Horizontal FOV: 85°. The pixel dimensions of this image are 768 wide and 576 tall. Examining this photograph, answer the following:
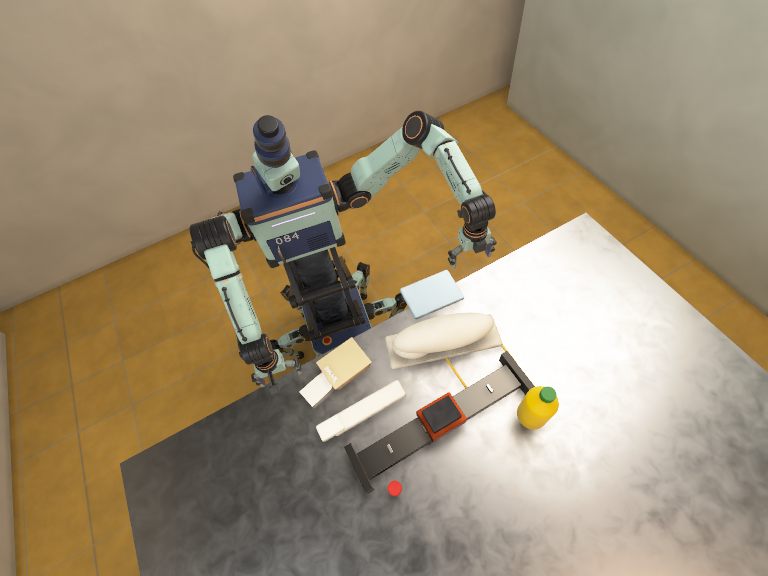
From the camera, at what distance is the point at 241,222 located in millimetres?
1370

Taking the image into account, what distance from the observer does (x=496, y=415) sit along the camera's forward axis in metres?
1.300

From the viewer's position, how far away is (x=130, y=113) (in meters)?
2.257

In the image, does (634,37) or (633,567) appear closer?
(633,567)

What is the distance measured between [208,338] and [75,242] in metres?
1.088

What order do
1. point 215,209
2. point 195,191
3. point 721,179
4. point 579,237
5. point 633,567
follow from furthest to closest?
point 215,209 → point 195,191 → point 721,179 → point 579,237 → point 633,567

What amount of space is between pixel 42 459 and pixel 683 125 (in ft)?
12.514

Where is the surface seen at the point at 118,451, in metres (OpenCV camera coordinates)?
(-1.401, 0.863, 2.202)

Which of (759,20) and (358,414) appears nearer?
(358,414)

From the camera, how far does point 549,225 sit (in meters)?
2.712

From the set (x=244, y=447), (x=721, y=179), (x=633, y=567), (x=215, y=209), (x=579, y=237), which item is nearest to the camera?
(x=633, y=567)

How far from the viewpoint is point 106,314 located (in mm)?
2665

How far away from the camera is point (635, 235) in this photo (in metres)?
2.611

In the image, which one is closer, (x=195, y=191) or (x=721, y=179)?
(x=721, y=179)

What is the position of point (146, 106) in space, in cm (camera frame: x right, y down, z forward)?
(-129.2, -98.7, 227.0)

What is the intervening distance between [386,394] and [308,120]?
2.155 meters

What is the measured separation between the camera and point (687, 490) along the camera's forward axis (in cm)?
115.0

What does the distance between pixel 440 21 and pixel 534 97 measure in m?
0.867

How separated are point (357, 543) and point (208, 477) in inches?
19.63

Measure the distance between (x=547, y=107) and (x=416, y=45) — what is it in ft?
3.366

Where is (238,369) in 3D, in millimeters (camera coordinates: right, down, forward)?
(-831, 465, 2384)

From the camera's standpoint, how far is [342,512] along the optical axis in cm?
119.9

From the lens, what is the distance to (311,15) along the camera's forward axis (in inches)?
92.16
